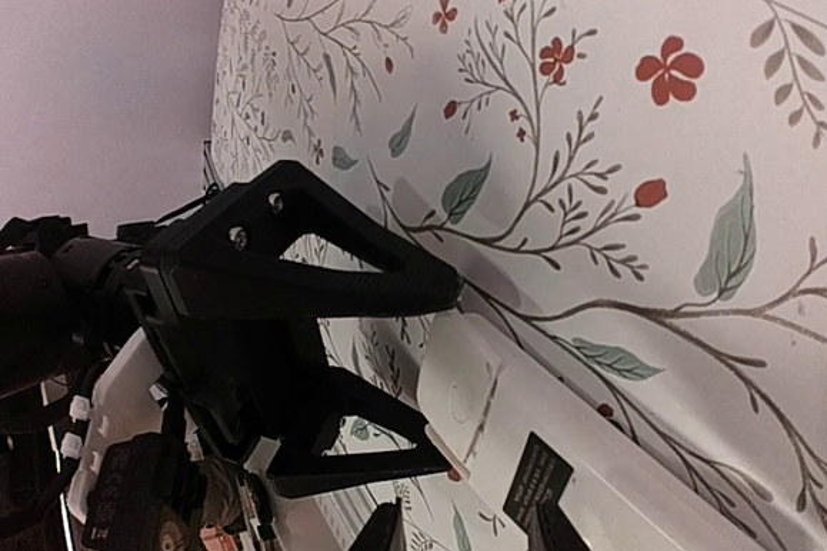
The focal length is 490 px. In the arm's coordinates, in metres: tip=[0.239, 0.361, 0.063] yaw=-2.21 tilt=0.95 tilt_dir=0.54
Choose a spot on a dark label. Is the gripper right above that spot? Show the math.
Dark label: at (540, 480)
Spot straight below the gripper: (576, 467)
Error right in the image ≈ -0.013 m
Error up in the image ≈ -0.010 m
Image right, in the arm's axes = (cos(yaw), sin(yaw)) = (cos(-2.21), sin(-2.21)) = (-0.597, -0.803)
Image up, in the arm's axes = (-sin(yaw), cos(yaw)) = (0.803, -0.597)
Move = error right × image right + error up × image up = -0.013 × (-0.597, -0.803) + (-0.010) × (0.803, -0.597) = (0.000, 0.016) m
Target = tip + move = (0.239, 0.361) + (0.000, 0.016) = (0.239, 0.377) m
Length of the move = √(0.000² + 0.016²) = 0.016 m
Lined up (within 0.02 m)? 0.016 < 0.02, so yes
